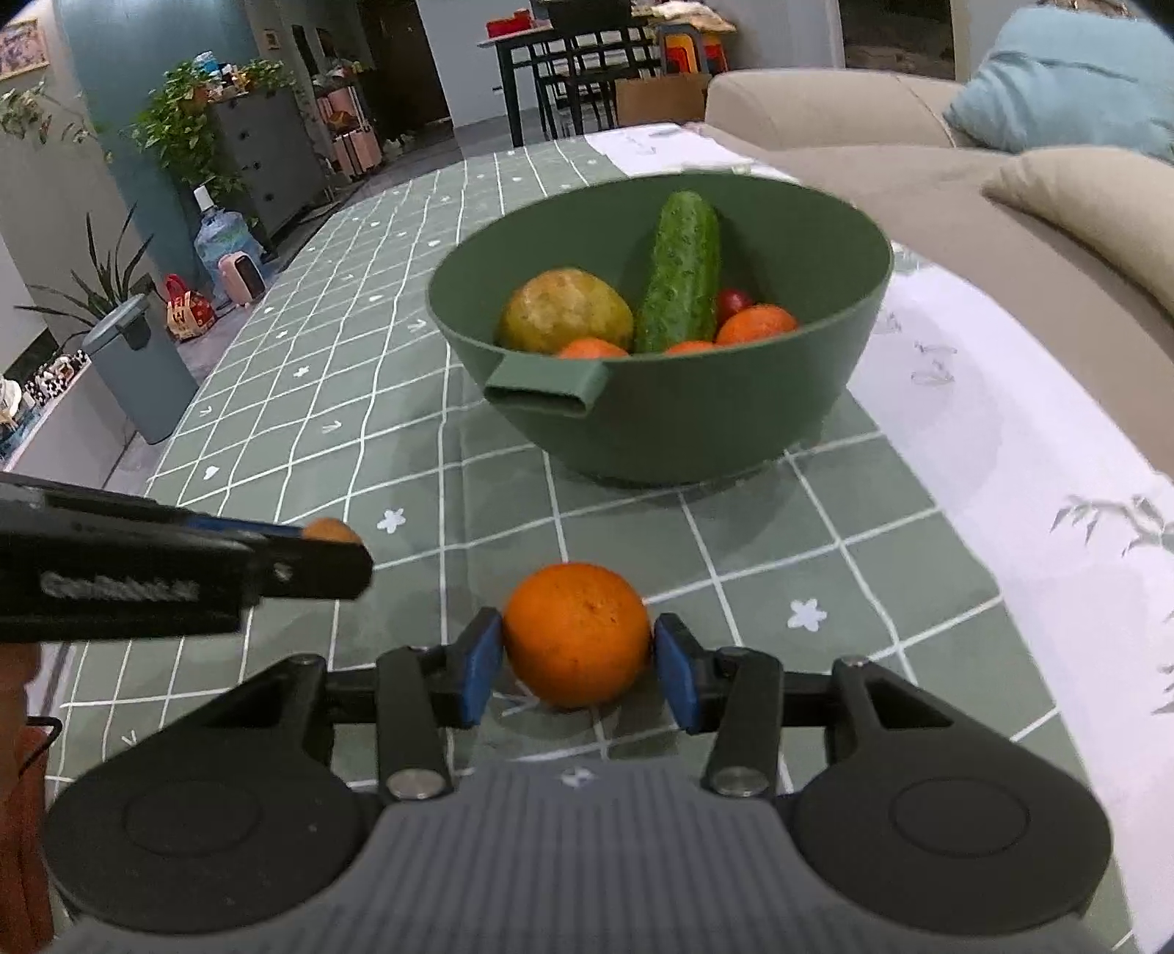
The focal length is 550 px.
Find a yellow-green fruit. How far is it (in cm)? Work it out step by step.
Location: (560, 306)
Opposite edges: (504, 311), (631, 311)
Size in the image = 631 - 504 = 127 px
Real size ~ 5.7 cm
Distance from the camera = focal length * real size / size in the image = 550 * 5.7 / 127 = 24.7 cm
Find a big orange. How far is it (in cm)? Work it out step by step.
Location: (577, 624)
Opposite edges: (563, 563), (589, 704)
Size in the image = sqrt((589 - 563)**2 + (704 - 563)**2) = 143 px
Real size ~ 3.7 cm
Distance from the camera = focal length * real size / size in the image = 550 * 3.7 / 143 = 14.2 cm
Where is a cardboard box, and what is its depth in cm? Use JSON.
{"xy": [674, 97], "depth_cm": 190.4}
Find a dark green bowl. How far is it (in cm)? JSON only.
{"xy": [650, 419], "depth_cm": 16.2}
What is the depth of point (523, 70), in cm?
316.1
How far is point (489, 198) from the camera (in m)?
0.581
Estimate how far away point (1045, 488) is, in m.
0.173
